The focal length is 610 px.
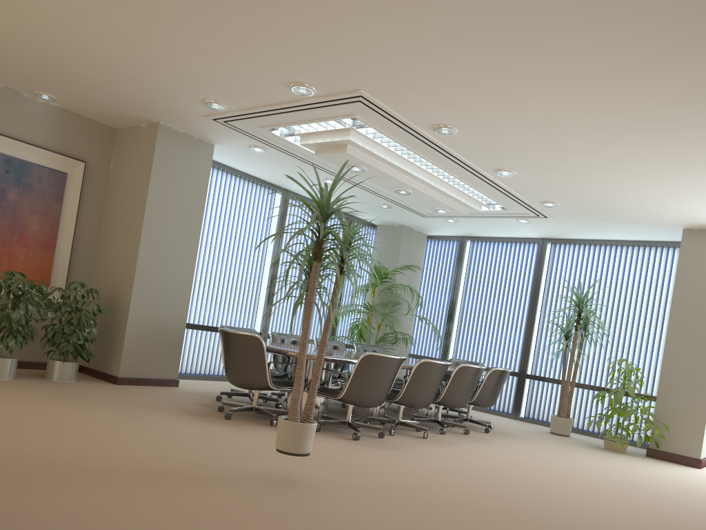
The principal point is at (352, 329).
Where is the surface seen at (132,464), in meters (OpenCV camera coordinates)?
(-1.35, 0.83, 3.74)

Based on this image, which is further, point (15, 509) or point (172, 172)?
point (172, 172)

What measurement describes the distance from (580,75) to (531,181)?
2.77 metres

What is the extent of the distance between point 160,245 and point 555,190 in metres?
4.69

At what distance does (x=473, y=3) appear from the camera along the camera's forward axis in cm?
360

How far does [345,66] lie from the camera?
4725mm

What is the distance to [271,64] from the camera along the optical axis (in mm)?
4905

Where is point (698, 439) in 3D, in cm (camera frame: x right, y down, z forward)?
(435, 138, 766)

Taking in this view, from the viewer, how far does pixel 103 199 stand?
24.7ft

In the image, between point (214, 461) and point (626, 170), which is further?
point (626, 170)

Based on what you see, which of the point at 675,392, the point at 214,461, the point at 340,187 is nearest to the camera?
the point at 214,461

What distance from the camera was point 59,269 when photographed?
718cm

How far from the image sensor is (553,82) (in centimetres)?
444

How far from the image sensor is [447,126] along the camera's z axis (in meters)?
5.64

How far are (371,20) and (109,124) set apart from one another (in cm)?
462

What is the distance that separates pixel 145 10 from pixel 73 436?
9.98ft

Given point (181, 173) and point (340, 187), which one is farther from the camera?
point (340, 187)

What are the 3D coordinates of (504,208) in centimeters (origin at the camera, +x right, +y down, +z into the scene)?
(213, -170, 854)

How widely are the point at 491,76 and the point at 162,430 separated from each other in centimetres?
372

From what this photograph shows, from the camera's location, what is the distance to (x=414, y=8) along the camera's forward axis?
375 cm

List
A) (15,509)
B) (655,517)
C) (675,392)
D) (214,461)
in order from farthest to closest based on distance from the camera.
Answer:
(675,392) → (655,517) → (214,461) → (15,509)

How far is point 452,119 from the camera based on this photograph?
5457 millimetres

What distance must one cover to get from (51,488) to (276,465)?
1.58 meters
